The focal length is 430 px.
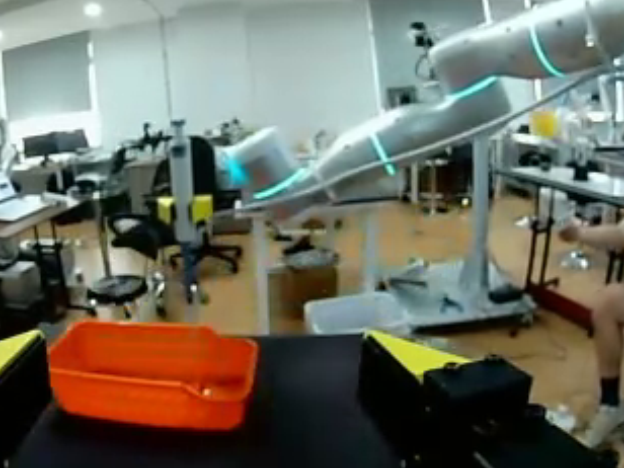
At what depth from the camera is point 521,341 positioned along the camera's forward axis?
200.3cm

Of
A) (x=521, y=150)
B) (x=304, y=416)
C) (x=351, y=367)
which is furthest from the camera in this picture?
(x=521, y=150)

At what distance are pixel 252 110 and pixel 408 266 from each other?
3.214 m

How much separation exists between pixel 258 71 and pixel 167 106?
123.3 centimetres

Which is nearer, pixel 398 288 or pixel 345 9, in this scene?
pixel 398 288

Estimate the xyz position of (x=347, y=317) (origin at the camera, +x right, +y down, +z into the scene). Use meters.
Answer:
(0.174, 0.384, 1.979)

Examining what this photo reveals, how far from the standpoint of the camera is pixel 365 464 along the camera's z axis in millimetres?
463

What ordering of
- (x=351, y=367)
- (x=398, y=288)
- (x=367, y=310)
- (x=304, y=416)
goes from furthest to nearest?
(x=398, y=288)
(x=367, y=310)
(x=351, y=367)
(x=304, y=416)

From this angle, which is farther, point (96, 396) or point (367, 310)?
point (367, 310)

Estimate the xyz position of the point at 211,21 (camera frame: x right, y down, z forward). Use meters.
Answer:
(-1.144, -2.614, 4.725)

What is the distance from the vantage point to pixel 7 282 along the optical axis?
215.2 centimetres

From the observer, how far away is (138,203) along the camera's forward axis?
386.2cm

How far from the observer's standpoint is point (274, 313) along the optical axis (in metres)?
2.484

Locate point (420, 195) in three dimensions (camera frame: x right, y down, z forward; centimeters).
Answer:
(126.6, -41.0, 487.2)

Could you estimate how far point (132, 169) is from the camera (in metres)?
3.747

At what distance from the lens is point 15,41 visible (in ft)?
13.883

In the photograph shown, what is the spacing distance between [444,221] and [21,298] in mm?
3685

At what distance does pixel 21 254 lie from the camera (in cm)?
251.7

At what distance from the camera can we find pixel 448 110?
63.4cm

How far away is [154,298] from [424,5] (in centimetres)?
478.1

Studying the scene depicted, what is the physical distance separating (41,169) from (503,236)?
526.1 cm

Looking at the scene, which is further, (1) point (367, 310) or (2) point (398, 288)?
(2) point (398, 288)

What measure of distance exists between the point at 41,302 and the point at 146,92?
351.1 cm
